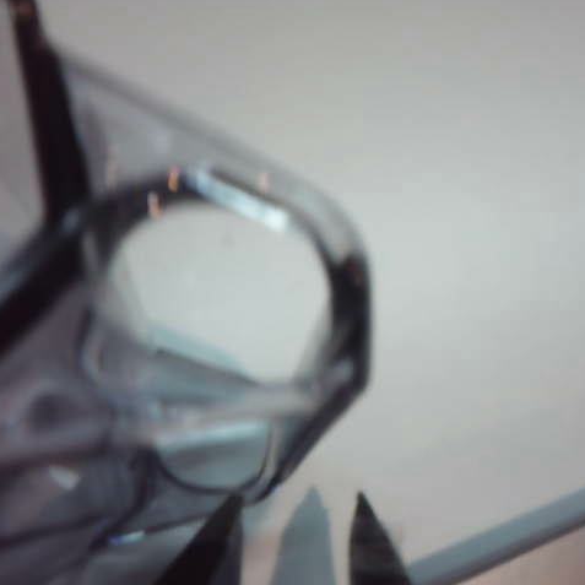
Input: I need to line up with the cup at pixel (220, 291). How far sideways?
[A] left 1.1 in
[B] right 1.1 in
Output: [A]
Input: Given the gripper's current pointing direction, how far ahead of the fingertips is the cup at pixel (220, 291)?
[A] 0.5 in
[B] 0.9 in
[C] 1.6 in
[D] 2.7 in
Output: [D]
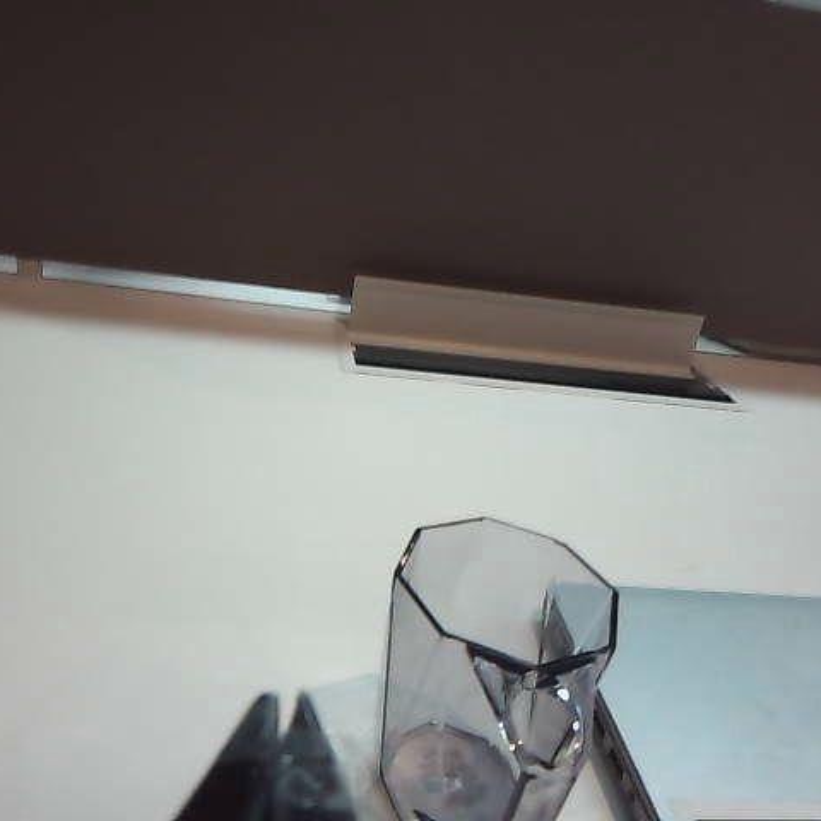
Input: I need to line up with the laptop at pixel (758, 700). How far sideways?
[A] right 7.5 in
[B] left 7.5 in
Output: [A]
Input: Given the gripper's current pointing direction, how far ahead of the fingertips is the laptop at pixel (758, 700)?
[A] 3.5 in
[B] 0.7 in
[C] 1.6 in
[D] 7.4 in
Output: [D]
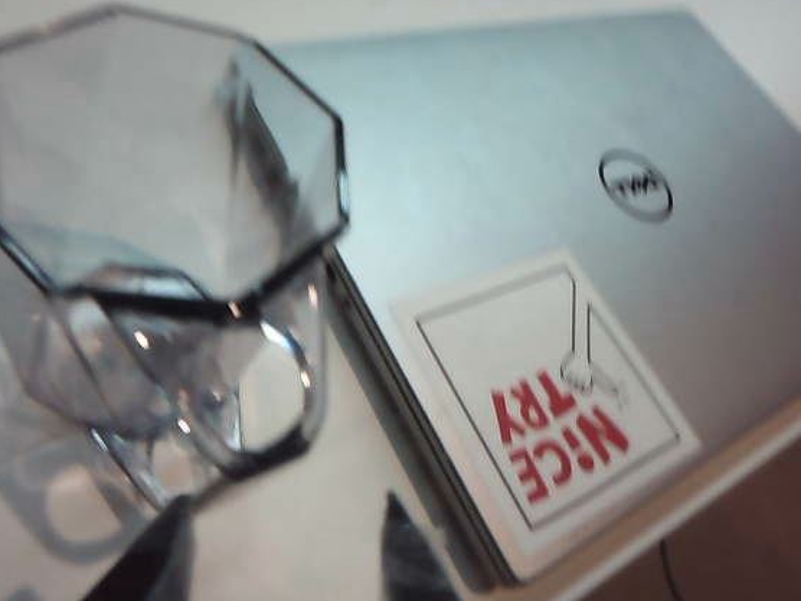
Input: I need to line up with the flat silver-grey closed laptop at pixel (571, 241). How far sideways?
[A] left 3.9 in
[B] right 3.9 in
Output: [B]
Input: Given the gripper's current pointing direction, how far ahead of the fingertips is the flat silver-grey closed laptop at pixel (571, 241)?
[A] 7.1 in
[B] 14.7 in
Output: [A]
